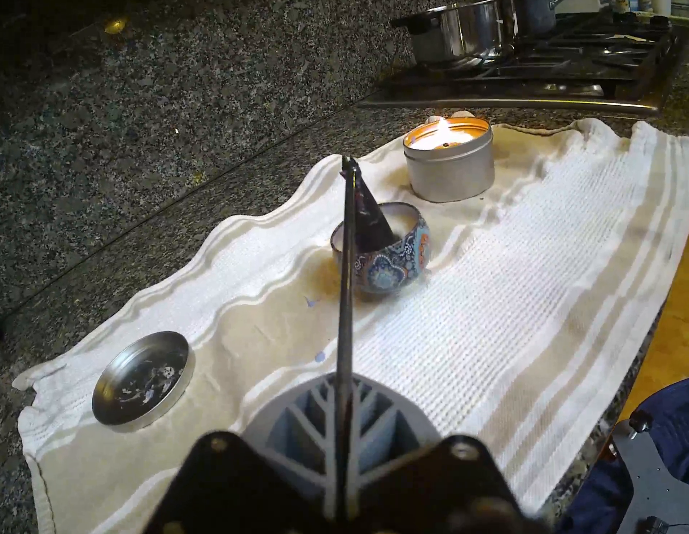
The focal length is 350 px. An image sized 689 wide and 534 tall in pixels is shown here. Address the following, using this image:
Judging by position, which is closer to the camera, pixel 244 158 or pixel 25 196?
pixel 25 196

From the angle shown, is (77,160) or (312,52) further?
(312,52)

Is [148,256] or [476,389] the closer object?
[476,389]

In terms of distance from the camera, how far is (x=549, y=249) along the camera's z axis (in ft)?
0.755

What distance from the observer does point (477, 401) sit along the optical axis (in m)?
0.163

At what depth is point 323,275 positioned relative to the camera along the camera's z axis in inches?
11.05

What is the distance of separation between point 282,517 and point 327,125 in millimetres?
689

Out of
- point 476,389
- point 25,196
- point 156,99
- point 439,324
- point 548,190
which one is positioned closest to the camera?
point 476,389

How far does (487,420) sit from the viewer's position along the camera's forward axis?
0.154m

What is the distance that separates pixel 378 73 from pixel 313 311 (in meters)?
0.710

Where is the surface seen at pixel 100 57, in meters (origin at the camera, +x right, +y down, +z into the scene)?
(-0.350, -0.303, 0.440)

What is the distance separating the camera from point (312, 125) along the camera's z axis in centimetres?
70.5

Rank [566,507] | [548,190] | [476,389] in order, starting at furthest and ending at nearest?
1. [548,190]
2. [476,389]
3. [566,507]

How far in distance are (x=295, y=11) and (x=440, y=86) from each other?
0.303 m

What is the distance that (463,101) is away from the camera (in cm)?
53.0

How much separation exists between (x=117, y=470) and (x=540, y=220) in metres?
0.336

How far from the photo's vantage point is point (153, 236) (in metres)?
0.488

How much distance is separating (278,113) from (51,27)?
39.1cm

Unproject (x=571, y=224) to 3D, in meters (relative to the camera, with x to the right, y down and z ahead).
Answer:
(0.165, -0.032, 0.242)

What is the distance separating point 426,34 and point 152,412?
2.194 feet

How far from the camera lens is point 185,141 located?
560 millimetres

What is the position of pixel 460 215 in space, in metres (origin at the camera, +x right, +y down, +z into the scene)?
(0.098, -0.044, 0.293)

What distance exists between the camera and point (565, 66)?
49.4 cm
